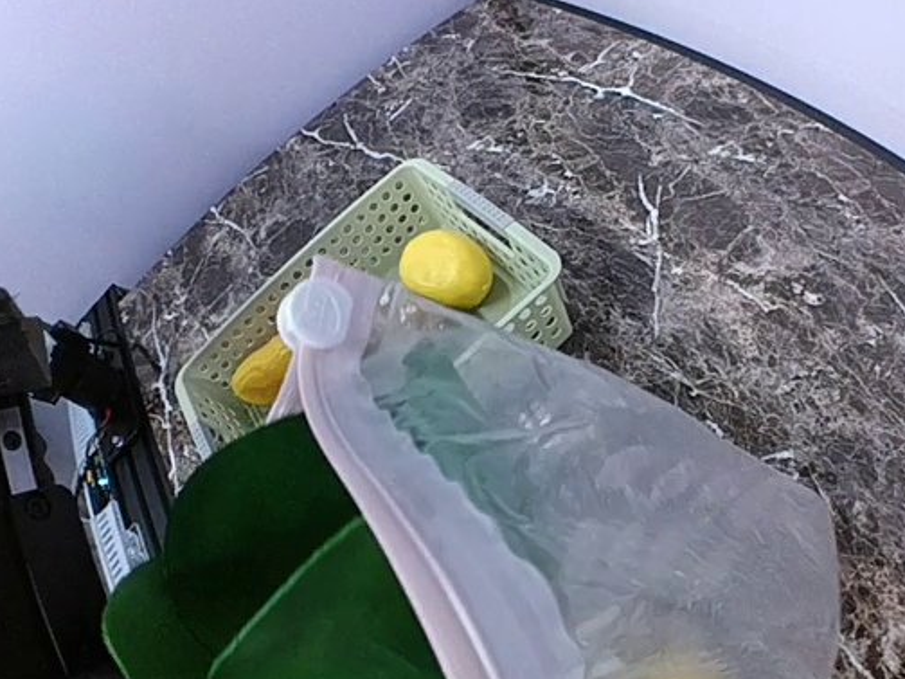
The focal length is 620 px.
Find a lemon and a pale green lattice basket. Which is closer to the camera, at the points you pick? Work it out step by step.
Lemon: pixel (445, 265), depth: about 47.7 cm
Pale green lattice basket: pixel (416, 200), depth: about 53.0 cm
Comparison: 47.7 < 53.0
Closer to the camera: lemon
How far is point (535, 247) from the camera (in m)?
0.413
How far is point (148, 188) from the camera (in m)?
0.712
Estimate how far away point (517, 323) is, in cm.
41.0
